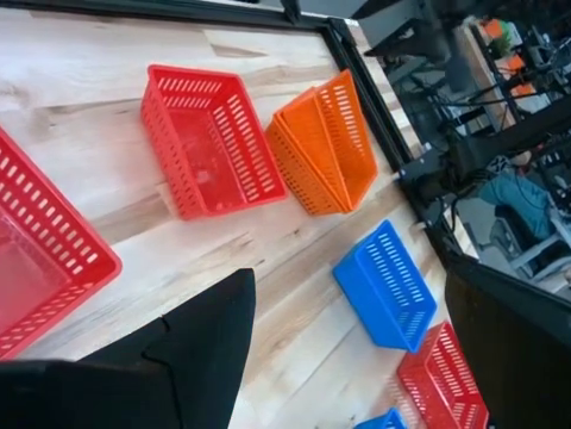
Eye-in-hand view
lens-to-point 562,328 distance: 6.4 centimeters.
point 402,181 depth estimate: 75.2 centimeters.
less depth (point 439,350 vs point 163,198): Point 163,198.
